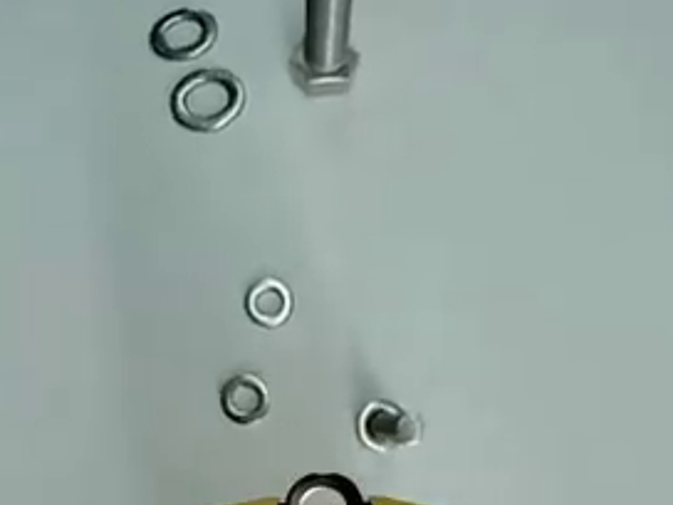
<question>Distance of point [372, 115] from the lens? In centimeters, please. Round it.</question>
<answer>24</answer>
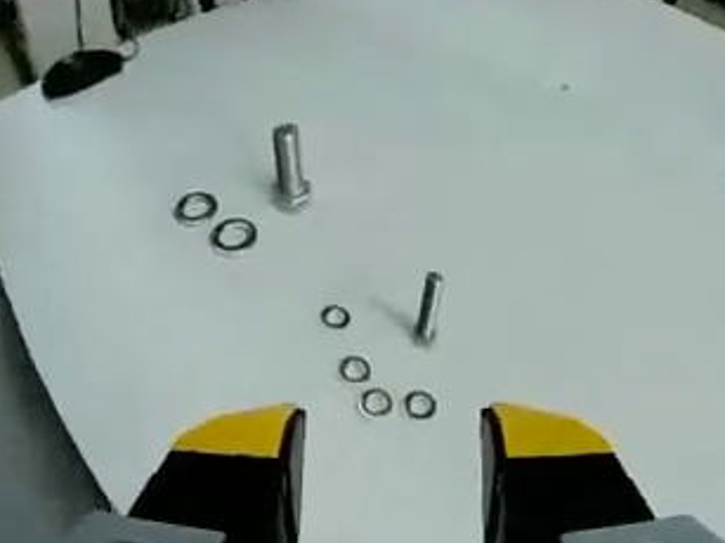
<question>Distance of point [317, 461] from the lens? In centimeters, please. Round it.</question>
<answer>26</answer>
